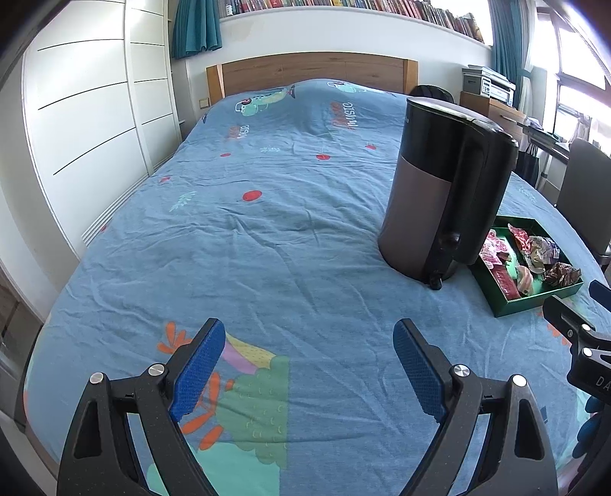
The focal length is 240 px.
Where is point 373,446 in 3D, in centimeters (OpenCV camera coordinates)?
(6.2, 17.5, 15.7)

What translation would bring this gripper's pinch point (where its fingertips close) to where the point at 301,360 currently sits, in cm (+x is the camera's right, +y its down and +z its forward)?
(-0.6, 7.5, 10.2)

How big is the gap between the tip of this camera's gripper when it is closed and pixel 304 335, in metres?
0.14

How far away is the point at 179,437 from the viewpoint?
42 millimetres

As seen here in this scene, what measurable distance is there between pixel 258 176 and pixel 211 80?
141.0 centimetres

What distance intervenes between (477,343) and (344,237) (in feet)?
0.85

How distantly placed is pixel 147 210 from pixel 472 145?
0.68m

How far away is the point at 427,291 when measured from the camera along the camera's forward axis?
28.6 centimetres

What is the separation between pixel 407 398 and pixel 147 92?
1.76m

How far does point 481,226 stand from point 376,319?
0.16m

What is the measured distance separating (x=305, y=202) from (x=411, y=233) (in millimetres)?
229

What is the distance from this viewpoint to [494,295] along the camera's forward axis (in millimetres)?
250

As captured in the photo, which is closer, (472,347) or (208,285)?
(472,347)

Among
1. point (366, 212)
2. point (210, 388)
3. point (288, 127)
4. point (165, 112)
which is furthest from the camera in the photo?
point (165, 112)

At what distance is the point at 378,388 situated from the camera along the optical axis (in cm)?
20.2

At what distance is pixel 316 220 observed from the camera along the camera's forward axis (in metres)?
0.41

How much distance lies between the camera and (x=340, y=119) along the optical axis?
0.96 m

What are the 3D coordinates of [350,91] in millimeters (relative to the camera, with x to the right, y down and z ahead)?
(223, -845, 965)

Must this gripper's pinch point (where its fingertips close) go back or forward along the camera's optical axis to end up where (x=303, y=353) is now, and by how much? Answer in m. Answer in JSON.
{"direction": "forward", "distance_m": 0.108}

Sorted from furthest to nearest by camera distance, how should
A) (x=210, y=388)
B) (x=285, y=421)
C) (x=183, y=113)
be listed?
(x=183, y=113) → (x=210, y=388) → (x=285, y=421)

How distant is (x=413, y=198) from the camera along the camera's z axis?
0.860 feet

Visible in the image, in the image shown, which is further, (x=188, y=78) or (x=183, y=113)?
(x=183, y=113)

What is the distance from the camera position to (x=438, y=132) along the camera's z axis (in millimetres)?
191

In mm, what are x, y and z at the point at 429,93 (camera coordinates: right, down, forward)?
(927, -1233, 1262)

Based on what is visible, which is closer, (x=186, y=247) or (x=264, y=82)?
(x=186, y=247)

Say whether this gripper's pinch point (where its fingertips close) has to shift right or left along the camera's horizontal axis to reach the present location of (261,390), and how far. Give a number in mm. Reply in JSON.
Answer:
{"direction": "left", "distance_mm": 46}

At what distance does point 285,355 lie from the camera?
9.37 inches
